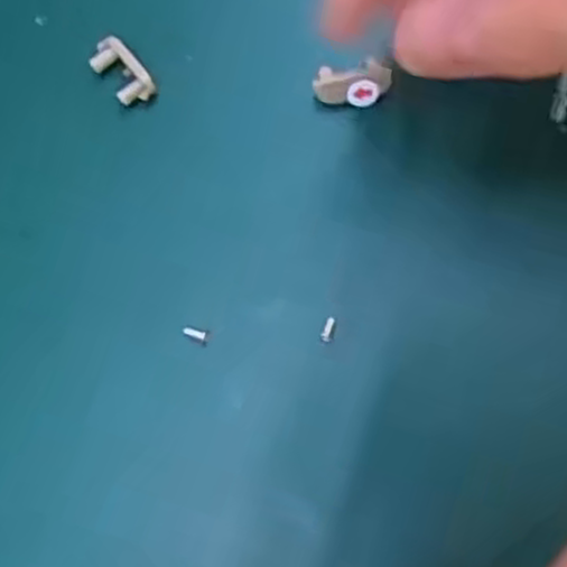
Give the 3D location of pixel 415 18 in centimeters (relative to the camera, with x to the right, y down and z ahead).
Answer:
(2.6, -5.3, 17.2)

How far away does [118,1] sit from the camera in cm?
23.8

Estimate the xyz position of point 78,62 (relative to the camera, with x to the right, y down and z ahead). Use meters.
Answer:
(-0.054, -0.059, 0.234)

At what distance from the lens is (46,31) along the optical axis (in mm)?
235

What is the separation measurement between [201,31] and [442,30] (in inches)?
3.30

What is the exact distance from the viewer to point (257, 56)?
23.4cm

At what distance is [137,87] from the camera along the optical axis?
22.1 centimetres

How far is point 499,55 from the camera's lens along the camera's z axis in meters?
0.172

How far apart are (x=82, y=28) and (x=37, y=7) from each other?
0.52 inches

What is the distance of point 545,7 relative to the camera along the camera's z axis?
0.165m

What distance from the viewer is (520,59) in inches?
6.77

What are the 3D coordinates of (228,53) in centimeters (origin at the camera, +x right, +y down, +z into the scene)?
(-1.5, -6.2, 23.4)

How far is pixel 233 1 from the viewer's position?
0.771 feet

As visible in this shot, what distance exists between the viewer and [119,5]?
23.8 cm
